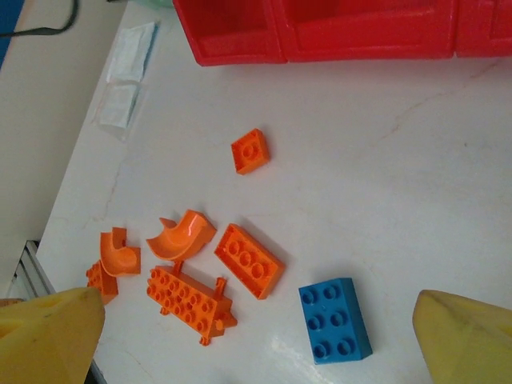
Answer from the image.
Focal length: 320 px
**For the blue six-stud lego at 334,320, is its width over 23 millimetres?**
Yes

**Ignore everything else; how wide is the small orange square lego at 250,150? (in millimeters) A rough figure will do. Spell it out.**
Thirty-four millimetres

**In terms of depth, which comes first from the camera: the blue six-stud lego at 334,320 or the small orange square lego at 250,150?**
The blue six-stud lego

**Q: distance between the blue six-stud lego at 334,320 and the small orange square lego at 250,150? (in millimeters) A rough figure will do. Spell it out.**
One hundred fifty-seven millimetres

